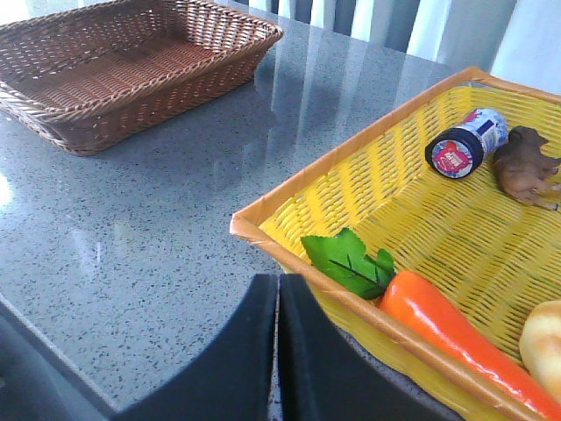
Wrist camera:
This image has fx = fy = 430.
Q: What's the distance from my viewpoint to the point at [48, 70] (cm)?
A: 55.7 cm.
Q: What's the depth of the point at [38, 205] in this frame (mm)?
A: 382 mm.
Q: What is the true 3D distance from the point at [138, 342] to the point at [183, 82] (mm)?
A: 288 mm.
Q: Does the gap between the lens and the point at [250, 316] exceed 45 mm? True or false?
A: True.
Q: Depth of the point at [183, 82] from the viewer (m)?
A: 0.472 m.
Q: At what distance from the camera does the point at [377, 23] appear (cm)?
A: 74.9 cm.
